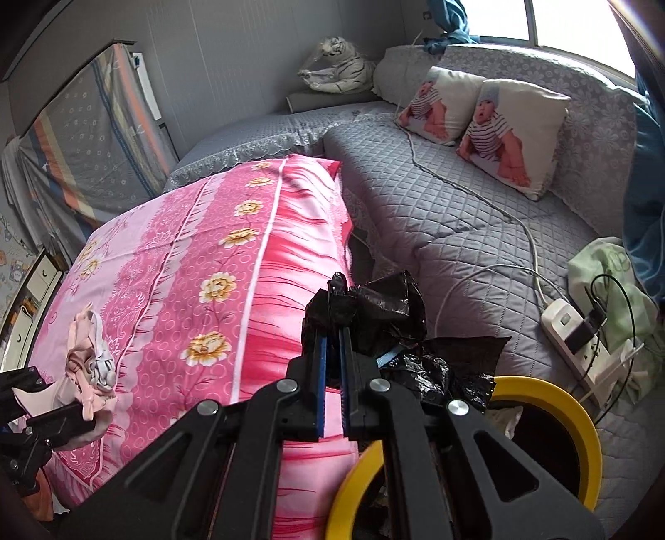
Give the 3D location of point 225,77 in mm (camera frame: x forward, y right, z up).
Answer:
(1538, -890, 1608)

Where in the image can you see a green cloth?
(602, 266)

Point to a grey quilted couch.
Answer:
(436, 199)

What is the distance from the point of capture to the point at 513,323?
0.312 m

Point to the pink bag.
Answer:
(89, 365)

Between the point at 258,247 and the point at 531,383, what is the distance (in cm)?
34.5

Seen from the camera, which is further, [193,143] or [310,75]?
[193,143]

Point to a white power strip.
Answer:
[570, 327]

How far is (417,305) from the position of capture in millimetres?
136

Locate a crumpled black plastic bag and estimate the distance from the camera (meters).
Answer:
(387, 315), 0.128 meters

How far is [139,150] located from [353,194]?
67.09 inches

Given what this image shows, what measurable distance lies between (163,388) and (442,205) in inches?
23.99

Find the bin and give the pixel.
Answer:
(586, 432)

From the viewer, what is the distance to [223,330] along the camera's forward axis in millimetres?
231

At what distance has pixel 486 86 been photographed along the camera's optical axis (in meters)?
0.617

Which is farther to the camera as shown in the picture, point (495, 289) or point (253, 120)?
point (253, 120)

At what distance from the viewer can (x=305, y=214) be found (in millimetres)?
408

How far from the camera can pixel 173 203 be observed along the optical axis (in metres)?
0.487

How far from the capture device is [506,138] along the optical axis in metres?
0.571

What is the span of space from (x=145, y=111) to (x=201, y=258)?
1.891 meters

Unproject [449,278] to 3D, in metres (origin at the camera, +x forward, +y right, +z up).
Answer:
(0.419, 0.207, -0.015)

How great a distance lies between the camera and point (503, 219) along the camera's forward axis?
0.498 metres

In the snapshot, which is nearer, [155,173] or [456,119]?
[456,119]
